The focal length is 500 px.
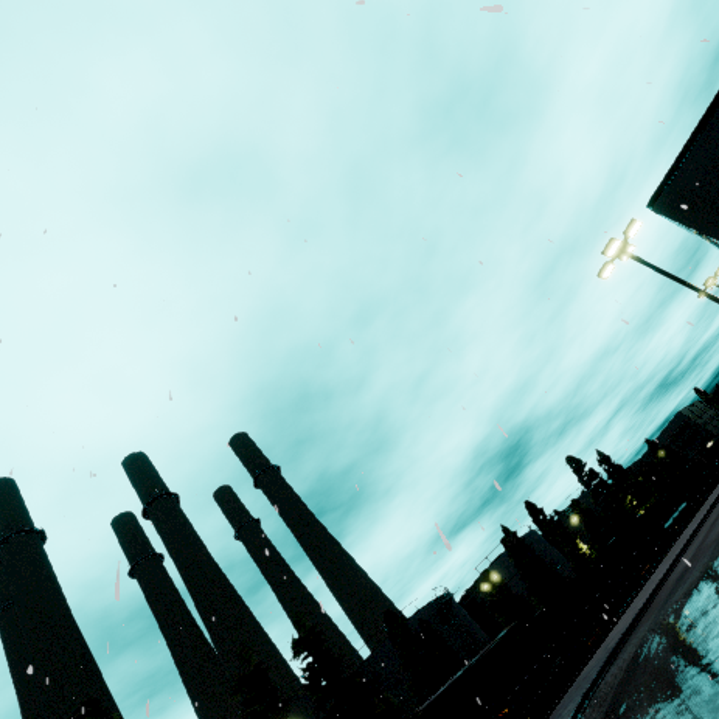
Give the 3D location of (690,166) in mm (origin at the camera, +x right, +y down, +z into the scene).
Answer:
(8908, -5097, 12921)

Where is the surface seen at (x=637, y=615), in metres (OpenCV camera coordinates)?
(17.01, 15.63, 28.14)

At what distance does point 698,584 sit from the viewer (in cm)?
2043

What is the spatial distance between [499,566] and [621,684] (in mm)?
48948

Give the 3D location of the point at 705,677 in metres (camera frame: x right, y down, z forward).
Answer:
(8.24, 7.55, 10.75)

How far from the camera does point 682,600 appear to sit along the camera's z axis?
20782mm

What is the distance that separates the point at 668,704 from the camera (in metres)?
11.6

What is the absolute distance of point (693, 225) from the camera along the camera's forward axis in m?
12.8

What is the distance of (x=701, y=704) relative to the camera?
9.74m

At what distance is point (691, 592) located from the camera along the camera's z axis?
66.6 feet

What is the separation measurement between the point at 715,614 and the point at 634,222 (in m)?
13.8

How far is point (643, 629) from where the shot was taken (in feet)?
77.5

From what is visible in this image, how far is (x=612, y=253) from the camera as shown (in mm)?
18657

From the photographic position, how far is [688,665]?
12703mm
